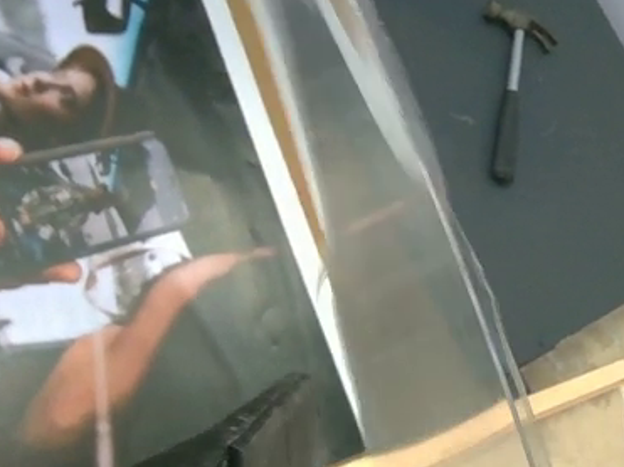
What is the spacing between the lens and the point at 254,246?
0.514 meters

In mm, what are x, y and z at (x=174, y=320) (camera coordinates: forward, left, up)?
(479, 83, -55)

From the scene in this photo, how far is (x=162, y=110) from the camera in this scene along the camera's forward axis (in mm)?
536

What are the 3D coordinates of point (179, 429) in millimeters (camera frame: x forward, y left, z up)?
(452, 77, -117)

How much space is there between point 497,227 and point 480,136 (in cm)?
7.6

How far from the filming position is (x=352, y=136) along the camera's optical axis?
1.866ft

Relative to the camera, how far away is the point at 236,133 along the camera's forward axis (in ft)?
1.789

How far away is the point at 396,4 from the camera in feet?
1.919

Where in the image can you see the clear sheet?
(399,266)

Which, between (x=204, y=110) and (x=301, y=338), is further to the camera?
(x=204, y=110)

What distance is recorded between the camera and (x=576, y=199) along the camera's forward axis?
1.849 ft

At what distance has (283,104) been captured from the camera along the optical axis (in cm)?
56.7

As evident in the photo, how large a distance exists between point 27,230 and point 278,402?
385 mm

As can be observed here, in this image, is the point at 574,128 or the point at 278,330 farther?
the point at 574,128

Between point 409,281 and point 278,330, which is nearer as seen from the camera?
point 278,330

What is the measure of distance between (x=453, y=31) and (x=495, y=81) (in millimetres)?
52

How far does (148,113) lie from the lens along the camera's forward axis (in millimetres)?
532

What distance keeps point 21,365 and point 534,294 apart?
329mm

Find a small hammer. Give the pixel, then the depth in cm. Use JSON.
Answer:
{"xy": [510, 108], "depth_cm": 57.0}
